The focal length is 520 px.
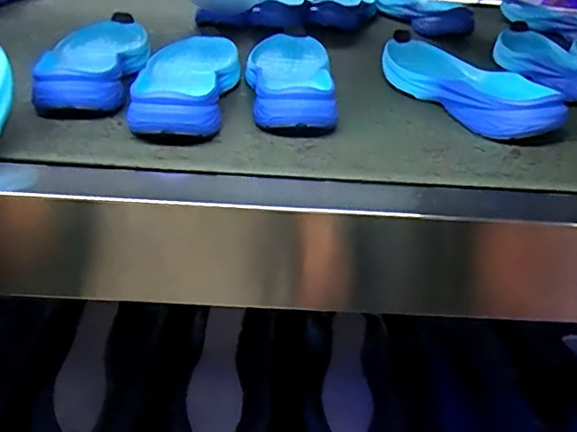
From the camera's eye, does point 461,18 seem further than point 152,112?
Yes

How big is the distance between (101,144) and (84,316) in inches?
14.18

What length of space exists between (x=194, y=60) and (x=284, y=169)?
0.709 ft

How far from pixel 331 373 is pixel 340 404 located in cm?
4.2

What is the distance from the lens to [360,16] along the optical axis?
30.07 inches

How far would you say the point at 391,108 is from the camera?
0.54 m

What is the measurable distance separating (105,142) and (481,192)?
295mm

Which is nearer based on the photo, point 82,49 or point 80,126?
point 80,126

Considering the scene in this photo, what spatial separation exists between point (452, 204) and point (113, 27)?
1.380 ft

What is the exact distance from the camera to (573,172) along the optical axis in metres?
0.44

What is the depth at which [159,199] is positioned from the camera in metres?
0.35

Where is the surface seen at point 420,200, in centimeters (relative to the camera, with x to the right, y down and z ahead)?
(9.5, -1.1, 37.3)

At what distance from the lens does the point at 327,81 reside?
47.0cm

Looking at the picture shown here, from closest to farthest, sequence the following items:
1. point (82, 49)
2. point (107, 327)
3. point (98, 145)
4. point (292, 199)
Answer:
point (292, 199), point (98, 145), point (82, 49), point (107, 327)

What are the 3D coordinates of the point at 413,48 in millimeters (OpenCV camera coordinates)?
(148, -199, 616)

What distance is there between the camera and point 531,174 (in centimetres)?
42.7

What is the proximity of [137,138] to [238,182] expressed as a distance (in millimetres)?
104

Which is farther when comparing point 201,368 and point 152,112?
point 201,368

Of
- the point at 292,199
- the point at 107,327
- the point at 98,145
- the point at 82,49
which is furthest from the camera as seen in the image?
the point at 107,327

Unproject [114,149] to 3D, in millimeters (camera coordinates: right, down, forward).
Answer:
(-136, -52, 407)

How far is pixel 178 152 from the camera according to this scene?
16.24 inches

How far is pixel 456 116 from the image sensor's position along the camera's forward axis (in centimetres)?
50.8

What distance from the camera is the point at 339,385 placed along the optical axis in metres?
0.71
